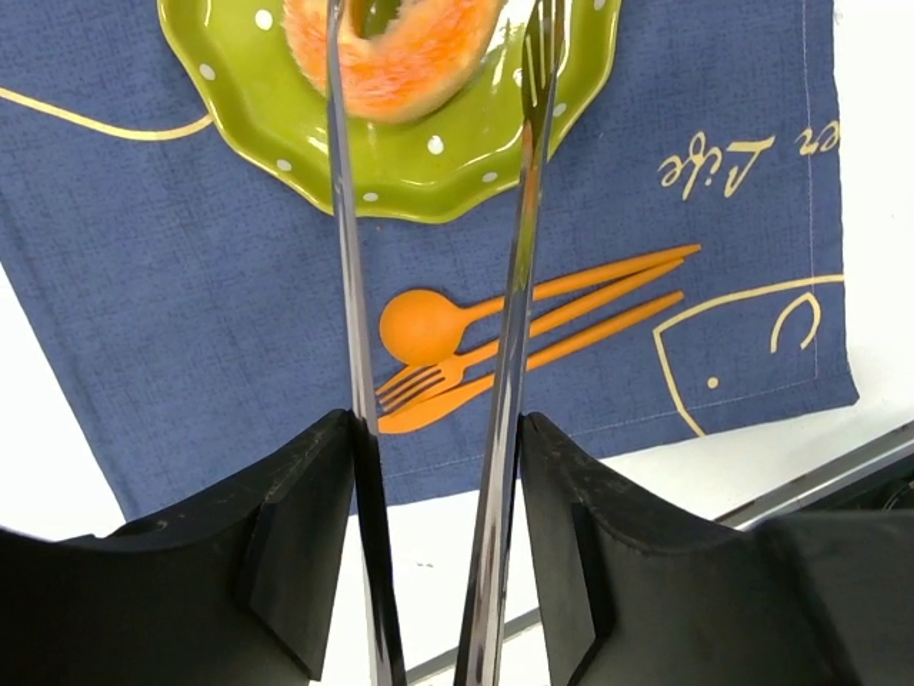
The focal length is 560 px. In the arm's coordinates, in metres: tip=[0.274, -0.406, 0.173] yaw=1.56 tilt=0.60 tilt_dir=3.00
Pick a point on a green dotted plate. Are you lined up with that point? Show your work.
Green dotted plate: at (429, 156)
Spot straight below the gripper: (425, 301)
Error right in the image ~ 0.003 m
Error up in the image ~ 0.070 m
Image right, in the arm's axes = (cos(yaw), sin(yaw)) = (cos(1.56), sin(1.56)) = (0.011, 1.000)
Image up, in the arm's axes = (-sin(yaw), cos(yaw)) = (-1.000, 0.011)
Move = error right * image right + error up * image up = 0.003 * (0.011, 1.000) + 0.070 * (-1.000, 0.011) = (-0.070, 0.004) m
New position = tip + move = (0.274, -0.406) + (-0.070, 0.004) = (0.204, -0.402) m
Distance to move = sqrt((-0.070)**2 + 0.004**2) = 0.070 m
Lined up (within 0.02 m)? 0.070 >= 0.02, so no
